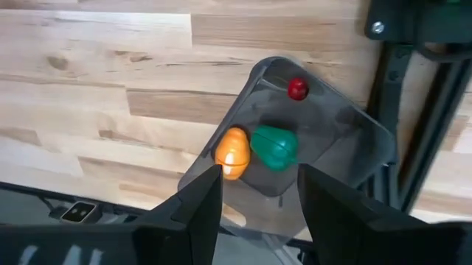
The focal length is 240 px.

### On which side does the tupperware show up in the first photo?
right

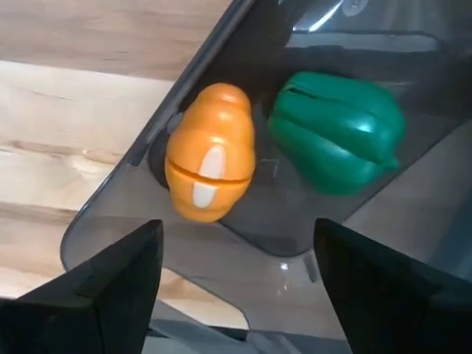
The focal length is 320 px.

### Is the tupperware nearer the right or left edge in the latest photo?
left

